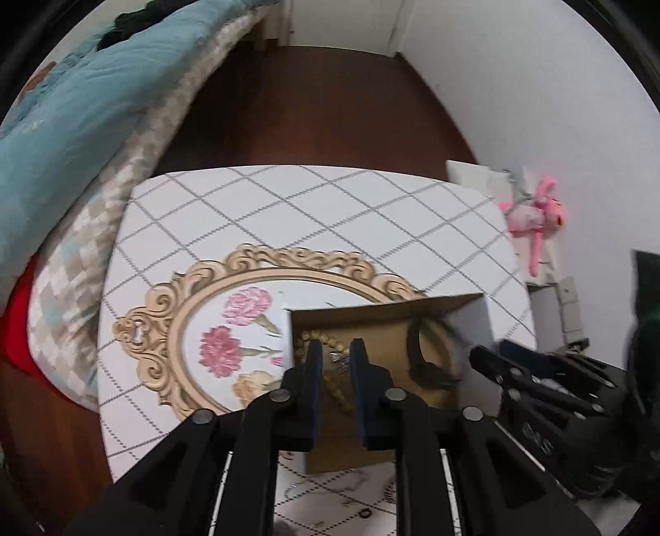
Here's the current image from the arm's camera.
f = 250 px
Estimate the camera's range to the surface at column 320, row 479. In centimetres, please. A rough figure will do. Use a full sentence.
The surface at column 320, row 479 has a depth from the camera of 19 centimetres.

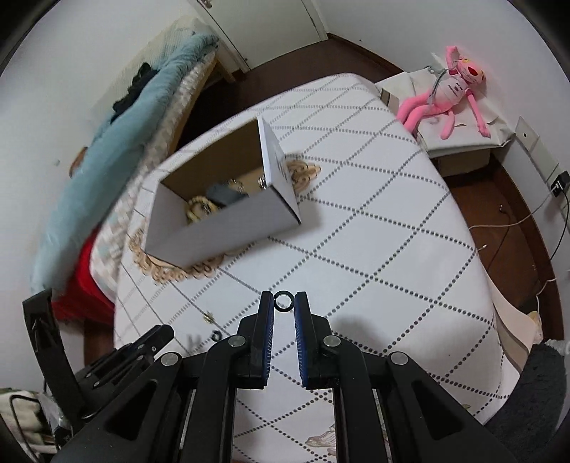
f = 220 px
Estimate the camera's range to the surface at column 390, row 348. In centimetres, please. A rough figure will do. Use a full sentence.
The surface at column 390, row 348 has a depth from the camera of 15 centimetres.

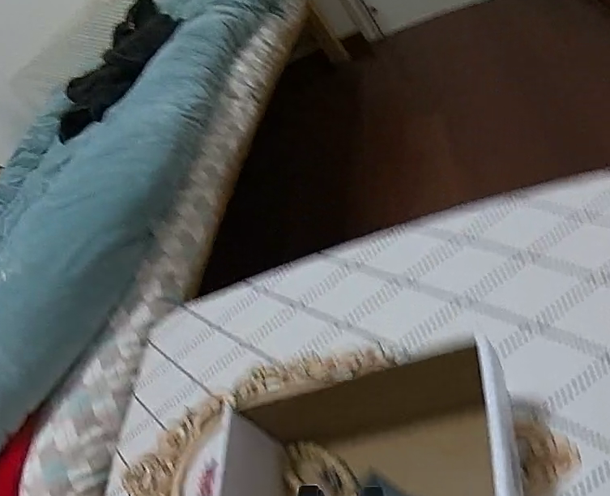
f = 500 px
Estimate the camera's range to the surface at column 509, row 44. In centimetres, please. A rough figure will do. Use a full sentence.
The surface at column 509, row 44 has a depth from the camera of 159 centimetres.

